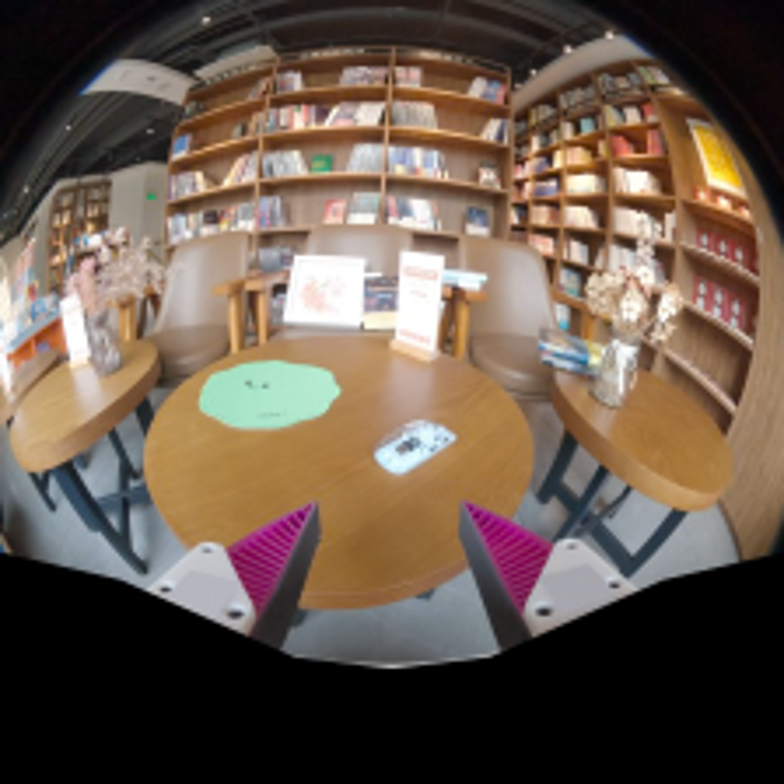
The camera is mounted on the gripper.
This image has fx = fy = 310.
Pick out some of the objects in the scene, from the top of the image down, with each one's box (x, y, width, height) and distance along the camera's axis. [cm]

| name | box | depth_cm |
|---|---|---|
| book | [312, 154, 20, 21] | 171.2 |
| book | [322, 200, 24, 24] | 199.1 |
| book | [466, 206, 24, 28] | 193.2 |
| brown leather chair | [273, 224, 140, 116] | 117.2 |
| brown leather chair | [147, 231, 101, 154] | 106.2 |
| brown leather chair | [458, 234, 98, 165] | 122.7 |
| white sign stand | [388, 252, 56, 108] | 58.8 |
| book | [364, 276, 35, 53] | 113.1 |
| glass vase | [592, 329, 48, 77] | 48.3 |
| book | [539, 329, 67, 39] | 70.7 |
| green placemat | [200, 360, 140, 70] | 47.4 |

